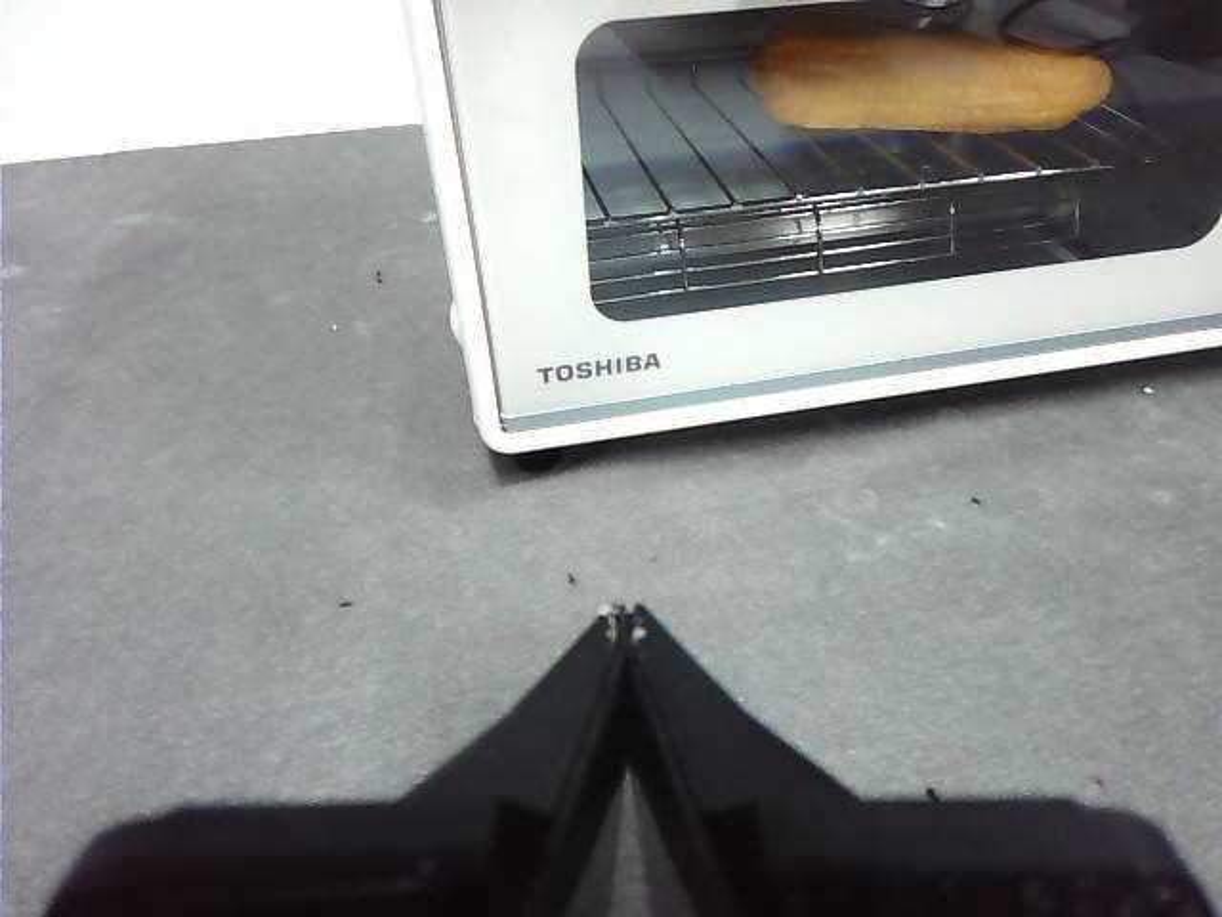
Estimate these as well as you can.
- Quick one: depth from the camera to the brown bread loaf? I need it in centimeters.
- I'd say 24.8 centimetres.
